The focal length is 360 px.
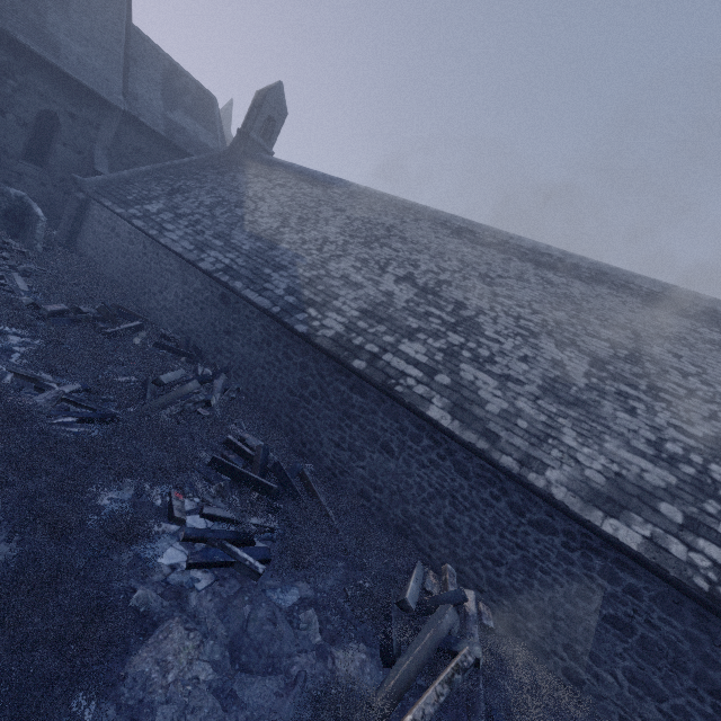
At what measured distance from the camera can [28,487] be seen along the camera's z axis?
446 cm

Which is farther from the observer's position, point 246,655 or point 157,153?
point 157,153

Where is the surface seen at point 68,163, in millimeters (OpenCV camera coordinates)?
(-14280, -9603, 17609)

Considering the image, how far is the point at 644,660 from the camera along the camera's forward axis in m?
5.50

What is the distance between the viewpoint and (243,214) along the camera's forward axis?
48.4 ft

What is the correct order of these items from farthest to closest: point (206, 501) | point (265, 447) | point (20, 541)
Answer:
point (265, 447) > point (206, 501) > point (20, 541)

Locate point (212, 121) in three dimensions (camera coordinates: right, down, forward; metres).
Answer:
(-9.75, -15.75, 23.72)

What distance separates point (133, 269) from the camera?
14.2m

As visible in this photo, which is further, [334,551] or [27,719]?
[334,551]

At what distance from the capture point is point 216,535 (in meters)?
5.43

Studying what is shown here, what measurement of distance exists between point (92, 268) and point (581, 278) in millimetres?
19040

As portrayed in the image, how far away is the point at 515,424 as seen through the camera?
729 cm

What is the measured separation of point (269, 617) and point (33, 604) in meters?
2.58

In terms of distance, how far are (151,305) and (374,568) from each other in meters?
12.1

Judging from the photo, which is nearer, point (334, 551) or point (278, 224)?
point (334, 551)

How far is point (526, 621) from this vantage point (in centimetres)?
631

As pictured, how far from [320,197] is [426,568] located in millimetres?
14902

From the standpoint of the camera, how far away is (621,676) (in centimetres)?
561

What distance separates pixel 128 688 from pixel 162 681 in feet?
0.96

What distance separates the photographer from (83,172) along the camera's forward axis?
18016mm

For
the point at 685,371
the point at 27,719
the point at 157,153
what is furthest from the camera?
the point at 157,153

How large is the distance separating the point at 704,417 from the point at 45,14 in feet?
90.3

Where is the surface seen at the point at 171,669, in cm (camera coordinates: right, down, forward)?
(-194, 318, 371)
